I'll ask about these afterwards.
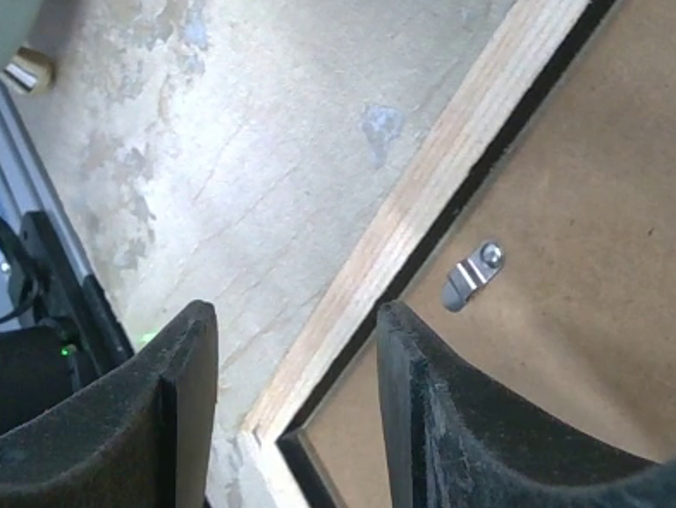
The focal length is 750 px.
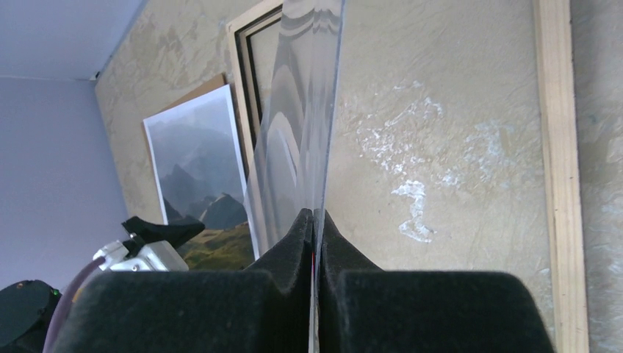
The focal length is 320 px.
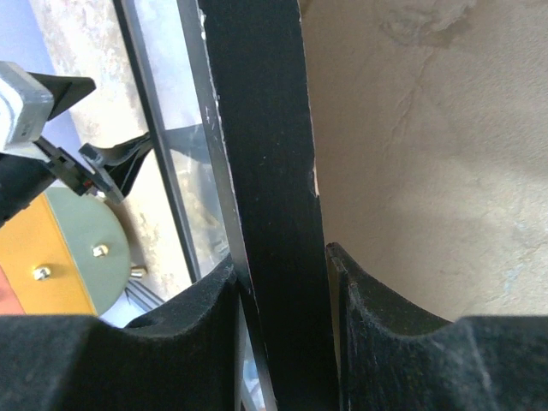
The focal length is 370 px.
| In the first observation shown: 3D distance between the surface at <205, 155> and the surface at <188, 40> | 1.8 in. |
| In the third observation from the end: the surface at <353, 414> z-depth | 8.6 in. |
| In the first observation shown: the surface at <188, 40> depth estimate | 11.3 in. |
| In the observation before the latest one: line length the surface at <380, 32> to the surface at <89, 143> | 32.2 in. |
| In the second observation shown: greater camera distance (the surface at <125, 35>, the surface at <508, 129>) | The surface at <125, 35>. |
